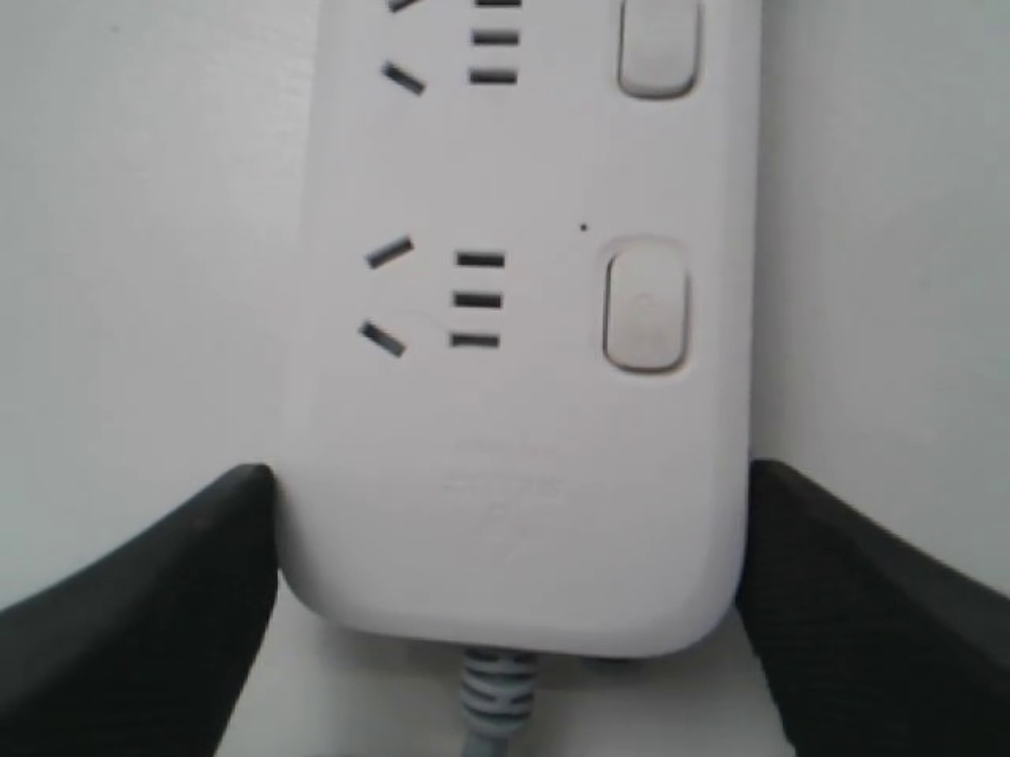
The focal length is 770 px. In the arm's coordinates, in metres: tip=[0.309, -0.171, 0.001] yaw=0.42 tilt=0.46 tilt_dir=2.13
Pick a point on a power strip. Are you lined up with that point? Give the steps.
Power strip: pixel (513, 461)
Going straight down, the gripper lands at: (512, 550)
Offset right in the picture ≈ 0.001 m
Offset up in the picture ≈ 0.014 m
Picture right, in the arm's axes = (cos(yaw), sin(yaw)) = (cos(0.42), sin(0.42)) = (0.913, 0.408)
Picture up, in the arm's axes = (-sin(yaw), cos(yaw)) = (-0.408, 0.913)
Move = offset right × picture right + offset up × picture up = 0.001 × (0.913, 0.408) + 0.014 × (-0.408, 0.913) = (-0.005, 0.013) m
Goal = tip + move = (0.309, -0.171) + (-0.005, 0.013) = (0.304, -0.158) m
Length of the move = √((-0.005)² + 0.013²) = 0.014 m
Lined up (within 0.02 m)? 0.014 < 0.02, so yes
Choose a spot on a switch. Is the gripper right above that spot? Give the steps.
Switch: pixel (660, 30)
Going straight down, the gripper lands at: (512, 550)
Offset right in the picture ≈ 0.022 m
Offset up in the picture ≈ 0.080 m
Picture right, in the arm's axes = (cos(yaw), sin(yaw)) = (cos(0.42), sin(0.42)) = (0.913, 0.408)
Picture up, in the arm's axes = (-sin(yaw), cos(yaw)) = (-0.408, 0.913)
Move = offset right × picture right + offset up × picture up = 0.022 × (0.913, 0.408) + 0.080 × (-0.408, 0.913) = (-0.013, 0.082) m
Goal = tip + move = (0.309, -0.171) + (-0.013, 0.082) = (0.296, -0.089) m
Length of the move = √((-0.013)² + 0.082²) = 0.083 m
Lined up (within 0.02 m)? 0.083 ≥ 0.02, so no
